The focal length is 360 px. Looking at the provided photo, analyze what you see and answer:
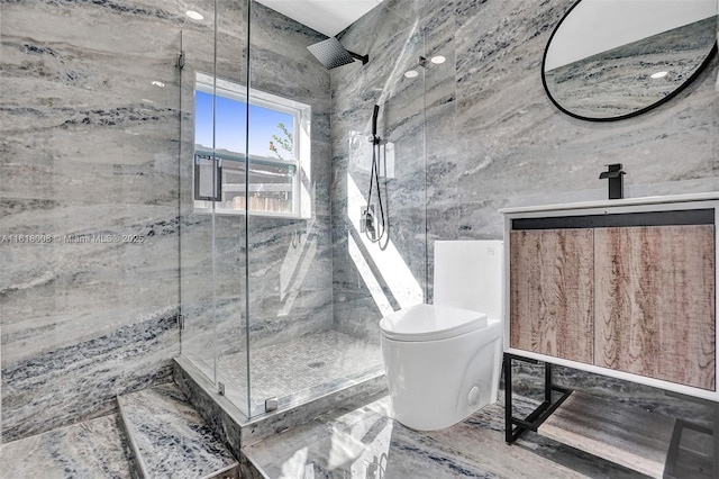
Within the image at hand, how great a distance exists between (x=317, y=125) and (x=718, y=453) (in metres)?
2.43

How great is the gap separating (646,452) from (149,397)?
237 cm

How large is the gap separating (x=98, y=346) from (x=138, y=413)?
0.49 m

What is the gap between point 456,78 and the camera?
2.18m

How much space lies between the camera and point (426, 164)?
91.5 inches

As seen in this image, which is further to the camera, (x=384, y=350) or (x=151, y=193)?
(x=151, y=193)

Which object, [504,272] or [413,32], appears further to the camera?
[413,32]

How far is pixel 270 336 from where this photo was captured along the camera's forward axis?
7.20ft

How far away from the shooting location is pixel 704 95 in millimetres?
1371

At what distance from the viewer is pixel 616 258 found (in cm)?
122

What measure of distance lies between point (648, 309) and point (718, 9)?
1.18 meters

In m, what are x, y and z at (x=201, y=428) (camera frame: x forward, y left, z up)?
(1.68, 0.75, -0.89)

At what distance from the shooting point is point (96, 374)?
2016mm

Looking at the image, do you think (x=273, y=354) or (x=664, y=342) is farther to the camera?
(x=273, y=354)

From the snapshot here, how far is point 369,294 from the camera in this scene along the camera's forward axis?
7.99ft

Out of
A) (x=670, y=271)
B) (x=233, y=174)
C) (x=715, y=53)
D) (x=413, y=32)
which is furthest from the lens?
(x=413, y=32)

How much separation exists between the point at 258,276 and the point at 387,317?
0.78 m

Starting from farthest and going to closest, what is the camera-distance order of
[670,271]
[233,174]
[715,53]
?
[233,174] > [715,53] > [670,271]

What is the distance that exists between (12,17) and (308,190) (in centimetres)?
174

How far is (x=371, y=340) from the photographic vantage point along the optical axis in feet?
7.61

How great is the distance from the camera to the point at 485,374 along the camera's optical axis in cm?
172

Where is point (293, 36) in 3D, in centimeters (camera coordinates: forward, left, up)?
(226, 42, 128)

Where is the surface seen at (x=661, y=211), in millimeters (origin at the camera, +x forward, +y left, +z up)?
(1145, -969, 88)
